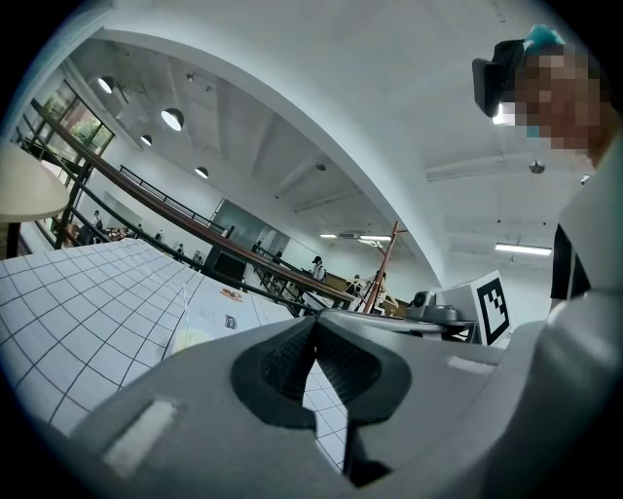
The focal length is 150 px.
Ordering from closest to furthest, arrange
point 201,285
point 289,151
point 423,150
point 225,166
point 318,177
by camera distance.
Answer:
point 201,285
point 423,150
point 289,151
point 318,177
point 225,166

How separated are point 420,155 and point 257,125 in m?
3.75

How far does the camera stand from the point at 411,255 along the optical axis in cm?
435.9

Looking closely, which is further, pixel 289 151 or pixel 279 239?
pixel 279 239

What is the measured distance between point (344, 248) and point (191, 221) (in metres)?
5.91

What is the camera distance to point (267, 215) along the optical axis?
578.0 centimetres

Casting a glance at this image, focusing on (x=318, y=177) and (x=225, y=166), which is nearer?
(x=318, y=177)

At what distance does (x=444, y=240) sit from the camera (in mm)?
2875

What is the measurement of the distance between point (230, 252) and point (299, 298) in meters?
1.91

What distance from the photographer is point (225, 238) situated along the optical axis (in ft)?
2.84

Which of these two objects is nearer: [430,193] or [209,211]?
[430,193]

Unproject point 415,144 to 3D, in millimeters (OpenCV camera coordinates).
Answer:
(1750, -1754, 1904)

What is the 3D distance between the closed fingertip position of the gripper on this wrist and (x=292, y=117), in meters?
1.52

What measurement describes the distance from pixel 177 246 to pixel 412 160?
24.356ft

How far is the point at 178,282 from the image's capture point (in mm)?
474

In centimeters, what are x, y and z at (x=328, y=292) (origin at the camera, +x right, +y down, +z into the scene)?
(14.1, 40.2, 126.1)

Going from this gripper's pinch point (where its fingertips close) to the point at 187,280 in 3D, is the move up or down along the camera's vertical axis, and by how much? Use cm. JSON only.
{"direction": "down", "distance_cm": 9.5}

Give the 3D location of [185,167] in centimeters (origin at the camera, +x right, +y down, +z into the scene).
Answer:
(-503.6, -318.4, 431.2)

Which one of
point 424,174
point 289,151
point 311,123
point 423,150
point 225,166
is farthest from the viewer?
point 225,166

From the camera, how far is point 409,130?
171.9cm

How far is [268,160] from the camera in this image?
428.8 cm

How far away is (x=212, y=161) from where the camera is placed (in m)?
4.66

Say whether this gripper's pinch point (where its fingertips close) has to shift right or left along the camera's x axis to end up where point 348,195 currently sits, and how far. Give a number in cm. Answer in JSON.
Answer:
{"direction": "right", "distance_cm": 98.1}

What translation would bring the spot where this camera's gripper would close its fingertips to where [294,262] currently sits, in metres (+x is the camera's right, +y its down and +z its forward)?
(-0.718, 0.546, 5.595)

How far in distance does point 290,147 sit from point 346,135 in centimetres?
279.1

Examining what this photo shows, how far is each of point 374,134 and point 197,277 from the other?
2187 millimetres

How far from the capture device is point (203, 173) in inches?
160.98
